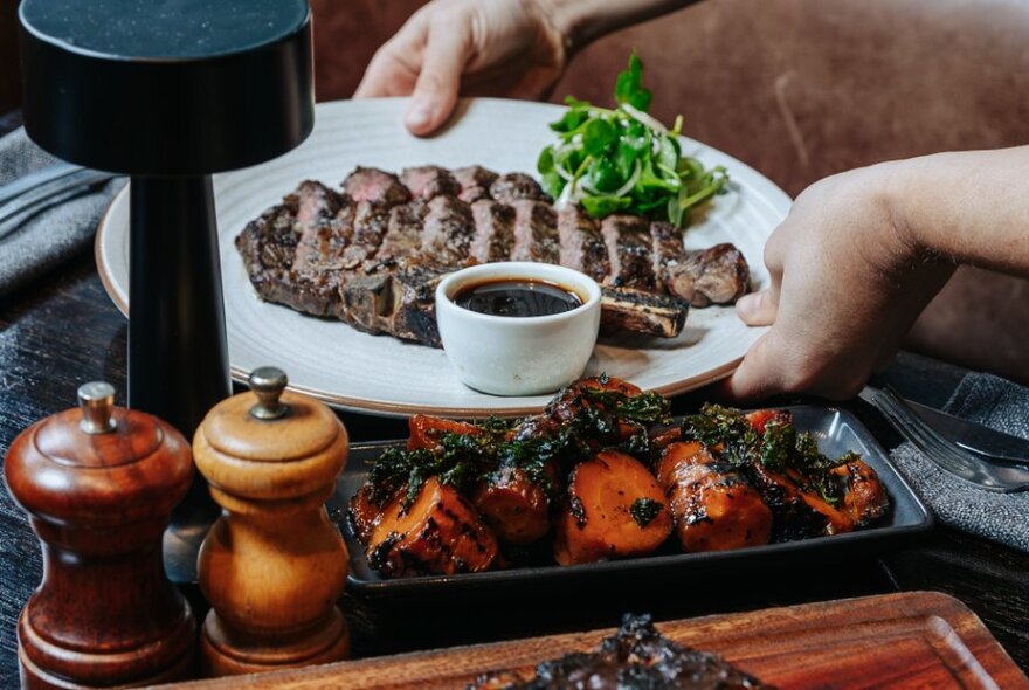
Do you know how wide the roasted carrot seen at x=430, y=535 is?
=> approx. 1.7 inches
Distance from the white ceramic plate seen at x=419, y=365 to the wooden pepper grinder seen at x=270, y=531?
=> approx. 10.7 inches
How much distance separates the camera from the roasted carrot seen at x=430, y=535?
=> approx. 25.0 inches
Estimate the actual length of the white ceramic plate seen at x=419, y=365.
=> approx. 13.2 inches
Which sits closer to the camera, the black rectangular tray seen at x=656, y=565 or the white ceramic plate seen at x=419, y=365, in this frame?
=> the black rectangular tray
